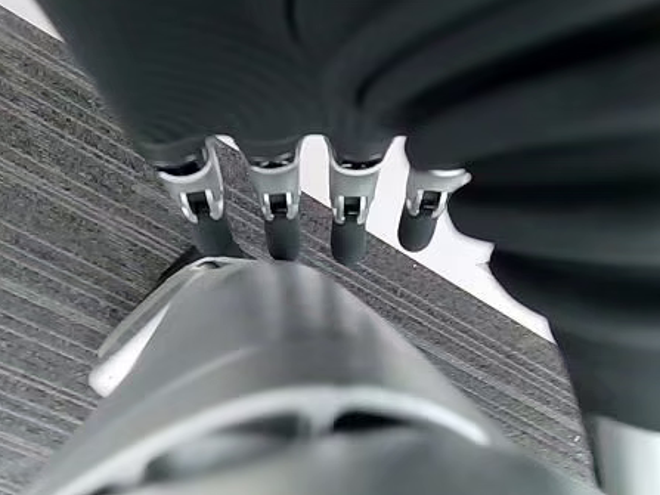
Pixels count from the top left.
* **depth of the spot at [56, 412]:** 540 mm
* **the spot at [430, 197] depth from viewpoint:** 207 mm
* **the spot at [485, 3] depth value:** 57 mm
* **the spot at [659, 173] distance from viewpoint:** 65 mm
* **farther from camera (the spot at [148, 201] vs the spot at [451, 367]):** the spot at [451, 367]
